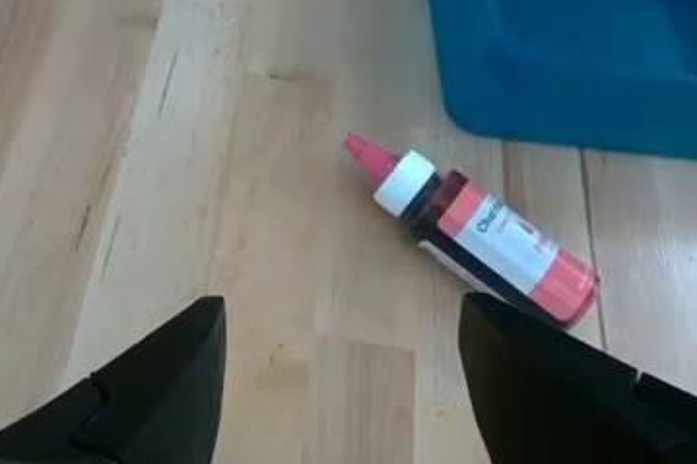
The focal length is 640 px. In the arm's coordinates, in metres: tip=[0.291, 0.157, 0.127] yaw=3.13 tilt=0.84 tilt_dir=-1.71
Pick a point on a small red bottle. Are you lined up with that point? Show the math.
Small red bottle: at (476, 235)
Going straight down, the gripper lands at: (275, 445)
Offset right in the image ≈ 0.076 m
Offset up in the image ≈ 0.077 m
Image right, in the arm's axes = (cos(yaw), sin(yaw)) = (cos(3.13), sin(3.13)) = (-1.000, 0.012)
Image up, in the arm's axes = (-sin(yaw), cos(yaw)) = (-0.012, -1.000)
Move = offset right × image right + offset up × image up = 0.076 × (-1.000, 0.012) + 0.077 × (-0.012, -1.000) = (-0.077, -0.076) m
Goal = tip + move = (0.291, 0.157) + (-0.077, -0.076) = (0.214, 0.081) m
Length of the move = √((-0.077)² + (-0.076)²) = 0.108 m
Lined up (within 0.02 m)? 0.108 ≥ 0.02, so no
